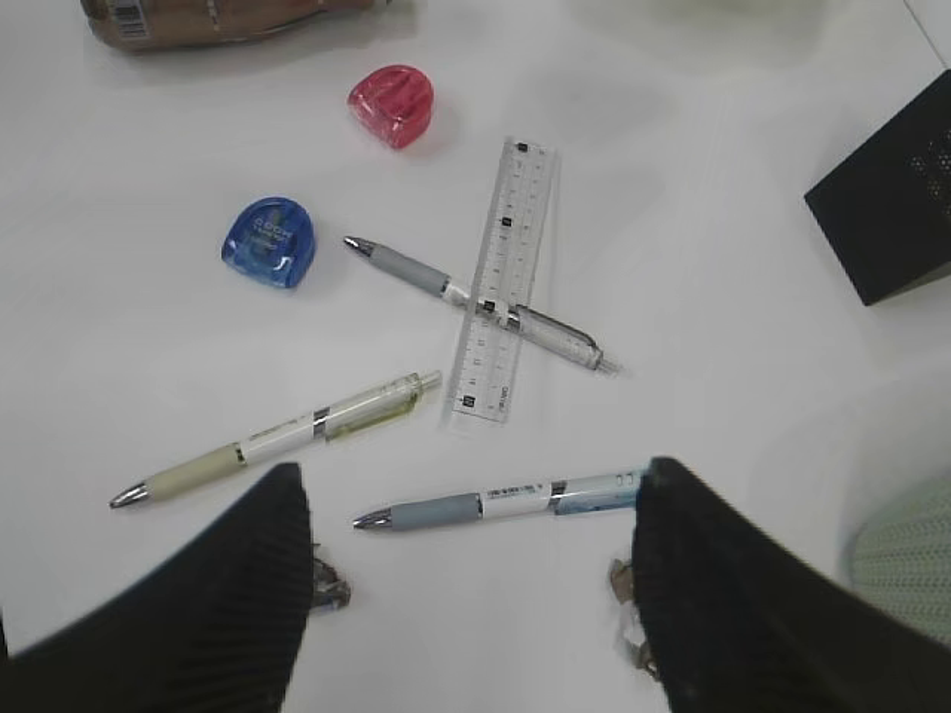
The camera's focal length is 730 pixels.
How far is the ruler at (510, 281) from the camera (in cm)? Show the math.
Physical size ≈ 3.0 cm
Opposite edges: (474, 275), (532, 286)
Size in the image = √((532 − 474)² + (286 − 275)²) = 59 px
Distance = focal length × physical size ÷ size in the image = 730 × 3.0 ÷ 59 = 37.1 cm
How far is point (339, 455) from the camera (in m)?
0.330
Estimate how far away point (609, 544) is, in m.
0.334
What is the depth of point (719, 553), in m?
0.088
